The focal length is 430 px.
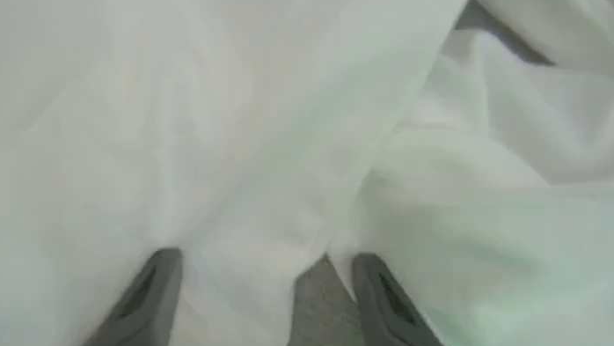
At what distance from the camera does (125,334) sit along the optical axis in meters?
0.072

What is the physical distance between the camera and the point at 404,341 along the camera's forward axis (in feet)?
0.258

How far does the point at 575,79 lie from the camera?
0.134 metres

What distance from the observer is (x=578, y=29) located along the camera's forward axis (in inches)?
5.35

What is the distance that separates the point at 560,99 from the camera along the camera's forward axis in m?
0.132

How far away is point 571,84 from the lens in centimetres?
13.3
